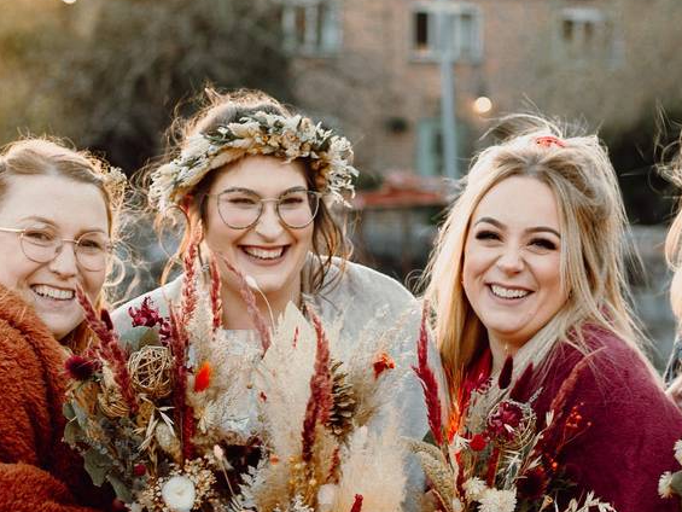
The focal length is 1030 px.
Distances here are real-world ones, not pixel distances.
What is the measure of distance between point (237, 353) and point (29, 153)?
3.85 feet

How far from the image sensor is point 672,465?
2.63m

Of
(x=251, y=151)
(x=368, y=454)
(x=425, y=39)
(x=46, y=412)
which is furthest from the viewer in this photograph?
(x=425, y=39)

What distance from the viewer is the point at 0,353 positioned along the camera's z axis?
275cm

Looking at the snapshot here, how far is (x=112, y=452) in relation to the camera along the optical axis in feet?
8.14

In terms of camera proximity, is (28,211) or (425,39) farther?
(425,39)

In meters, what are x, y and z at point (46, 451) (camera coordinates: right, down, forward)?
(-0.79, 0.52, 2.80)

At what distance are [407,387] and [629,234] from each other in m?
1.24

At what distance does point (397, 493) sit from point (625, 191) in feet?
63.6

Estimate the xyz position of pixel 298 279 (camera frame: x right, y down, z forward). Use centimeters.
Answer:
(-16, 9, 382)

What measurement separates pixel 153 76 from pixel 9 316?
15831mm

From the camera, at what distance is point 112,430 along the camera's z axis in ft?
8.14

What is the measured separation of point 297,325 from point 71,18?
17813 millimetres

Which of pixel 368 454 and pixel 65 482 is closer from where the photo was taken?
pixel 368 454

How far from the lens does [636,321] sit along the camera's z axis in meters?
3.85

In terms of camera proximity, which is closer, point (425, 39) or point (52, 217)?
point (52, 217)

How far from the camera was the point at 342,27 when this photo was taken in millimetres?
24005

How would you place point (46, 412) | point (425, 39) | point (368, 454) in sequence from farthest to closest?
point (425, 39) → point (46, 412) → point (368, 454)

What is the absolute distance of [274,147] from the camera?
3486mm

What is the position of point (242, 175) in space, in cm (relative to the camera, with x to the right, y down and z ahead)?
(-34, -27, 349)

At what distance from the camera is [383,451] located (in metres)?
2.34

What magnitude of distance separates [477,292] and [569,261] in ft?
1.01

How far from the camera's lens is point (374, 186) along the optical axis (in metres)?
14.0
